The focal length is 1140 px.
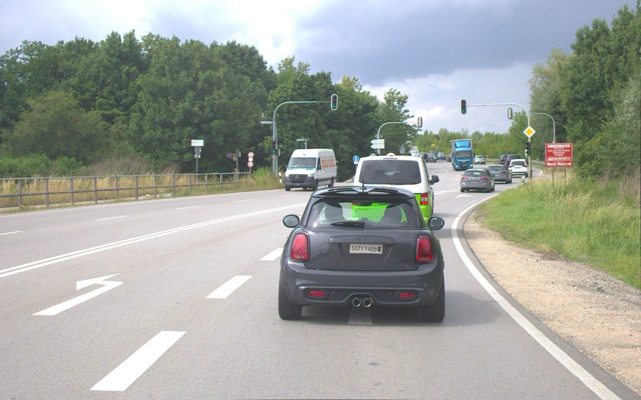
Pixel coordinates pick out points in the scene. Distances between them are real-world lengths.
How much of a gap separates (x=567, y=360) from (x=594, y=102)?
202ft

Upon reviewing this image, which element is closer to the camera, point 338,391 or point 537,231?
point 338,391

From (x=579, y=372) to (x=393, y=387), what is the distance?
1616 mm

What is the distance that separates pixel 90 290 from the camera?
14.7 m

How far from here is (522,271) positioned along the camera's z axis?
19.1 metres

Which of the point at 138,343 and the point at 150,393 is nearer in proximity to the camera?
the point at 150,393

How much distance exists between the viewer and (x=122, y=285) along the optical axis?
50.0 ft

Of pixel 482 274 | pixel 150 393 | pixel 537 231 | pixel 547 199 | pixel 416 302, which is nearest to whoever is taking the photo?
pixel 150 393

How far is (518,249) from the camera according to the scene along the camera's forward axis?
23.7 meters

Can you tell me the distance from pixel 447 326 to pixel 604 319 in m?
2.66

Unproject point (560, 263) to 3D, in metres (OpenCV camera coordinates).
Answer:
(4.37, 1.21, 20.65)

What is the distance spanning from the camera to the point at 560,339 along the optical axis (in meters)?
10.9

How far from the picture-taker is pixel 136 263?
18880 millimetres

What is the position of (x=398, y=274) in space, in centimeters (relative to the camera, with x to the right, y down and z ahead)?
(78, 77, 1120)

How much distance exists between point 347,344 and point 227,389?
260 centimetres

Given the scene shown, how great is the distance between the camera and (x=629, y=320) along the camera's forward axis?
1330 cm

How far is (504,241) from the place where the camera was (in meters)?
25.8

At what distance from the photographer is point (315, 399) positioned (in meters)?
7.89

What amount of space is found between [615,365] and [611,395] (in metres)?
1.95

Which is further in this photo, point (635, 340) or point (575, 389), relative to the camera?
point (635, 340)

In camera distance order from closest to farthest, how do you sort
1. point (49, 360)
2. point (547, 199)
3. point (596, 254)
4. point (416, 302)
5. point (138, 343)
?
1. point (49, 360)
2. point (138, 343)
3. point (416, 302)
4. point (596, 254)
5. point (547, 199)

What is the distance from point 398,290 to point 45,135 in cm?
6214

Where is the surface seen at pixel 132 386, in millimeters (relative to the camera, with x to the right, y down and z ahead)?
(-1354, 1376, 8309)
